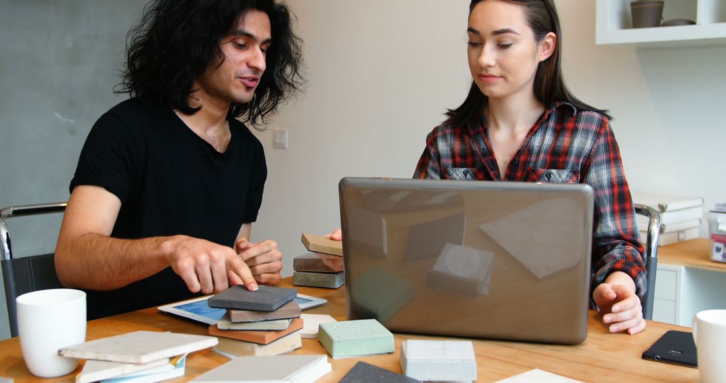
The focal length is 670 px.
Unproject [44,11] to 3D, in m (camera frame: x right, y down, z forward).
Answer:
(-1.61, -0.91, 3.38)

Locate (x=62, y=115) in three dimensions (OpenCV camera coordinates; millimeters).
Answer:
(-1581, -398, 3512)

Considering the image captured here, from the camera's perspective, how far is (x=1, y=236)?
148 centimetres

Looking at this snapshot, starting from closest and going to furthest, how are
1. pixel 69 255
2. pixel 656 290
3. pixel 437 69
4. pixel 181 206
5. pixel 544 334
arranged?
pixel 544 334, pixel 69 255, pixel 181 206, pixel 656 290, pixel 437 69

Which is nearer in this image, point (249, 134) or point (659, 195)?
point (249, 134)

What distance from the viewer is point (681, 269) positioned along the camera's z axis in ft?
6.91

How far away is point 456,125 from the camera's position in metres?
1.75

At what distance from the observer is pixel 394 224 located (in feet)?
3.35

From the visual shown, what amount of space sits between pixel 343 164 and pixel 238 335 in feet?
8.55

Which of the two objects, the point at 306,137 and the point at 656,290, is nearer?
the point at 656,290

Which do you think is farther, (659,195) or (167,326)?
(659,195)

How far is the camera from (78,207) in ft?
4.86

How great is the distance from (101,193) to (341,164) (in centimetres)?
213

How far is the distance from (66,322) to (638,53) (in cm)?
236

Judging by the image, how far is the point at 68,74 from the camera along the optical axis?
353 centimetres

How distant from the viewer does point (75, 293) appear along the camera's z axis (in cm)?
103

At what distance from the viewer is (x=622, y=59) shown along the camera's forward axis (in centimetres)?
267

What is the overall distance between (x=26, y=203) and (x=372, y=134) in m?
1.78

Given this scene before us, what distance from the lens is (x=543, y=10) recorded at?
161 centimetres

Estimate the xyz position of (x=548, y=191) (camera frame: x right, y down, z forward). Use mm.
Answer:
(267, 0, 958)

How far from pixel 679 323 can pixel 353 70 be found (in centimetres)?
203

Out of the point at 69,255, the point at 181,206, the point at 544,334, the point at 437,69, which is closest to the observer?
the point at 544,334

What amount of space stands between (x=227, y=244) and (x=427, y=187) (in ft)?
3.31
